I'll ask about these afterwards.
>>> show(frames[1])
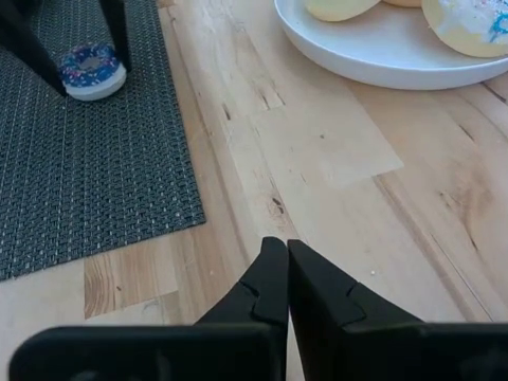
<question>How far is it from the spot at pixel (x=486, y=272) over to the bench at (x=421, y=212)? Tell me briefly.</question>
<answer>Just about 0.037 m.</answer>
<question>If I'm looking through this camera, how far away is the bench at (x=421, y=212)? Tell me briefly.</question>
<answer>0.169 m, roughly.</answer>
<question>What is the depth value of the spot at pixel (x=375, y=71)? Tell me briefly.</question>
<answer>Around 0.208 m.</answer>
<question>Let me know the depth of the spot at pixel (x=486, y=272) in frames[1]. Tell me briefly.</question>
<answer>Roughly 0.150 m.</answer>
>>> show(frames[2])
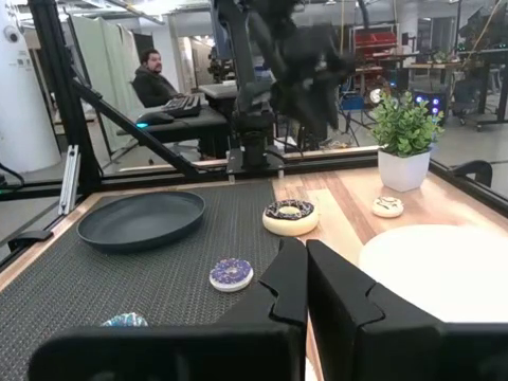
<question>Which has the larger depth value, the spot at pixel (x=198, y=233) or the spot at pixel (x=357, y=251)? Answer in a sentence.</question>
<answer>The farther one is the spot at pixel (x=198, y=233).</answer>
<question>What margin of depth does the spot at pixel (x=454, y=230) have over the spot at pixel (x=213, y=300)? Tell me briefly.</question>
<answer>Around 0.065 m deeper.</answer>
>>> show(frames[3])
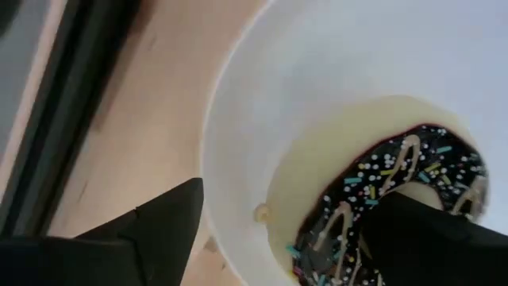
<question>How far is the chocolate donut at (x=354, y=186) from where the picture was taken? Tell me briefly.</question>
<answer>Around 0.090 m.</answer>
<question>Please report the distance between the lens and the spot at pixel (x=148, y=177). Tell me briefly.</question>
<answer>Somewhere near 0.137 m.</answer>
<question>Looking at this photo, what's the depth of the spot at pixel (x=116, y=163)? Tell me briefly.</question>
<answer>0.137 m, roughly.</answer>
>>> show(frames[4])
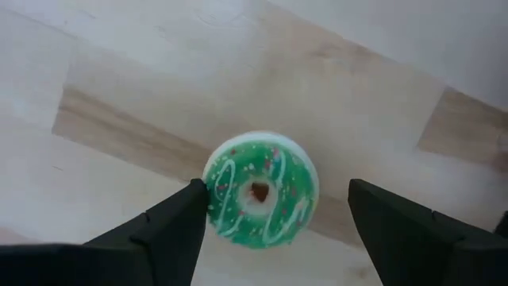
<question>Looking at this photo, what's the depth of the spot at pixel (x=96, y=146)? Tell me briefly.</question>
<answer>About 0.111 m from the camera.</answer>
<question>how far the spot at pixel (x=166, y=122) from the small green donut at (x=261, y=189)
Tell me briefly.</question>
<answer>Estimated: 0.049 m.</answer>
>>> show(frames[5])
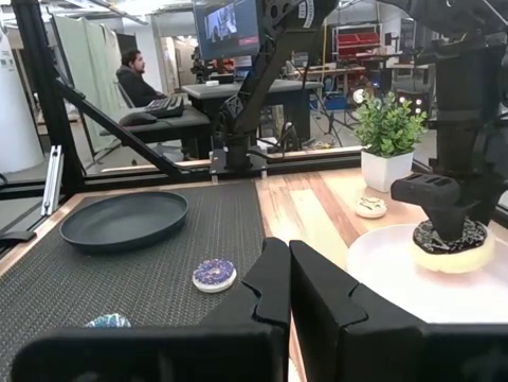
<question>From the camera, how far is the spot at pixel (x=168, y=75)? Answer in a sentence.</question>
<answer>I'd estimate 3.717 m.</answer>
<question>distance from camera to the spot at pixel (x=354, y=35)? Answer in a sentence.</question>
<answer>The spot at pixel (x=354, y=35) sits about 3.782 m away.</answer>
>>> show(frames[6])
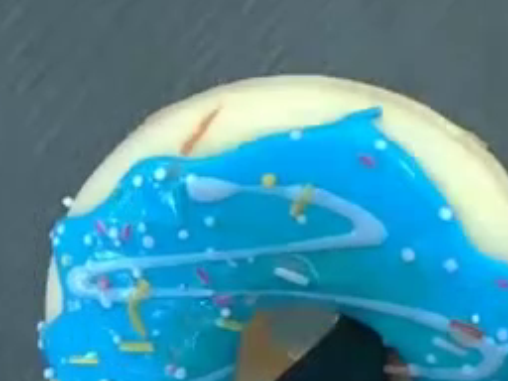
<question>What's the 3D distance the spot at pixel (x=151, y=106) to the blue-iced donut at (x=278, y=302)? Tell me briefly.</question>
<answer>Estimated: 0.117 m.</answer>
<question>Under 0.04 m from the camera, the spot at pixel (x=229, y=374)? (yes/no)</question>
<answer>no</answer>
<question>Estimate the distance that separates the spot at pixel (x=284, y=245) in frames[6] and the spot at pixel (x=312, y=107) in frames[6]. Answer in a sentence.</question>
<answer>It's about 0.018 m.</answer>
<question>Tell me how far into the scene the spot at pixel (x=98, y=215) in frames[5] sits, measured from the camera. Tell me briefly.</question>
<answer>Looks like 0.580 m.</answer>
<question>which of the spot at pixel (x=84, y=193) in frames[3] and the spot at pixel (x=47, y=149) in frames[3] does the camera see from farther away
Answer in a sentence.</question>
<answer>That would be the spot at pixel (x=84, y=193) in frames[3].</answer>
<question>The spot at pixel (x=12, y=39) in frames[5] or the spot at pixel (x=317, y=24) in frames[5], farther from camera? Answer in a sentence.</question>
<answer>The spot at pixel (x=12, y=39) in frames[5] is the more distant one.</answer>
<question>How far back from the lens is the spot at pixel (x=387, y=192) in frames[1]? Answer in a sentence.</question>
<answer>It's roughly 0.177 m from the lens.</answer>
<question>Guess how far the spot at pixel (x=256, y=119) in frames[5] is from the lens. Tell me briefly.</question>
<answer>Roughly 0.708 m.</answer>
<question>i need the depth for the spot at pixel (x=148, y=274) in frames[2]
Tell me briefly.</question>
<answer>About 0.435 m from the camera.</answer>
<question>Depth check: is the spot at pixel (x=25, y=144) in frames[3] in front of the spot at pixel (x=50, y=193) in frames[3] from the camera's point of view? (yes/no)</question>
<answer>yes</answer>
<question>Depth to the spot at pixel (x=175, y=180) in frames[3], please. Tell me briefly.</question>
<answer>Somewhere near 0.135 m.</answer>
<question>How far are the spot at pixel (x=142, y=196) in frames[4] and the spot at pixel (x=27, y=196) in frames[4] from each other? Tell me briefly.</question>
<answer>Best guess: 0.050 m.</answer>
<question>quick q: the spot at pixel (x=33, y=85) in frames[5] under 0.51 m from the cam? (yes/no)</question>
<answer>no</answer>
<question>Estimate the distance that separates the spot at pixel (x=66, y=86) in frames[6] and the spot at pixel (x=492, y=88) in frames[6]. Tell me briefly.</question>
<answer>Just about 0.123 m.</answer>
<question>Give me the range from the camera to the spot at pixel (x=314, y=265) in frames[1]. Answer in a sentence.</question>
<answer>It's 0.086 m away.</answer>
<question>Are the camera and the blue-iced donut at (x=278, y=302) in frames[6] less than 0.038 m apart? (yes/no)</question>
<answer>no</answer>
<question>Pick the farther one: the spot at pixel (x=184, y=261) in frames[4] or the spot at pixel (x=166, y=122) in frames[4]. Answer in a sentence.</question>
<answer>The spot at pixel (x=166, y=122) in frames[4] is the farther one.</answer>
